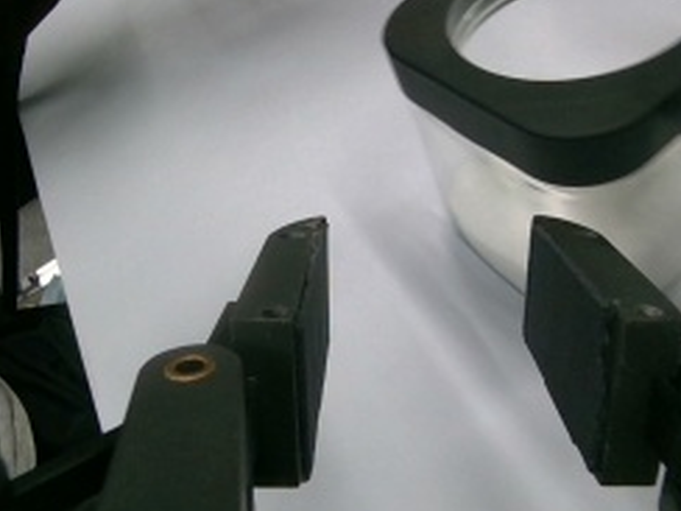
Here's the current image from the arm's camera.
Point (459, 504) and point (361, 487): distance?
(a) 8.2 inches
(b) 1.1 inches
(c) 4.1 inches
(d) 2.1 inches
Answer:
(b)
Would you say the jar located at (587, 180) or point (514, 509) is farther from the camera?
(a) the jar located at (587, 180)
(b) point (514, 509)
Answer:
(b)
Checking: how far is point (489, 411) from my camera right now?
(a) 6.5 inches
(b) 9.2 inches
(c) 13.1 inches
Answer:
(a)
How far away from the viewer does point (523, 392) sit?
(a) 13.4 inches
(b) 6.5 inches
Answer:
(b)
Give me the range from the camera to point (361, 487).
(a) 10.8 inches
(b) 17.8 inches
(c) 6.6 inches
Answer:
(c)
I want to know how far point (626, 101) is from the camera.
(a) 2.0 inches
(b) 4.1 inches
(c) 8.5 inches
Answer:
(b)
